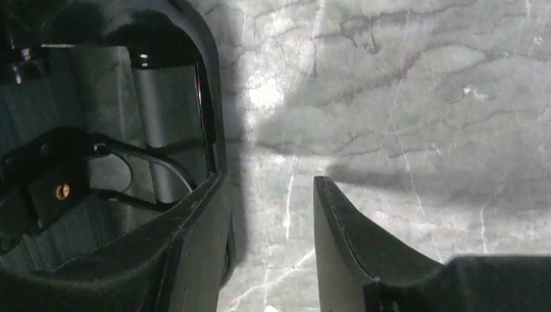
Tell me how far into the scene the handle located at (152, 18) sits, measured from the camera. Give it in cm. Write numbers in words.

thirteen centimetres

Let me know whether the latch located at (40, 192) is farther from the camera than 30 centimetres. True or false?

false

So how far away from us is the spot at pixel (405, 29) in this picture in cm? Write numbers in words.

twelve centimetres

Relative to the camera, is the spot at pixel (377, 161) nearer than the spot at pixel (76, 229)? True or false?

true

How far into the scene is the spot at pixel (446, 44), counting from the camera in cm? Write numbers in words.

twelve centimetres

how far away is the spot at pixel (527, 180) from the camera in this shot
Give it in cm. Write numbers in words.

thirteen centimetres

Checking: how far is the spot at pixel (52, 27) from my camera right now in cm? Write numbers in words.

twelve centimetres

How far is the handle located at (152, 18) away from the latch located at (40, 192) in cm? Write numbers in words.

seven centimetres

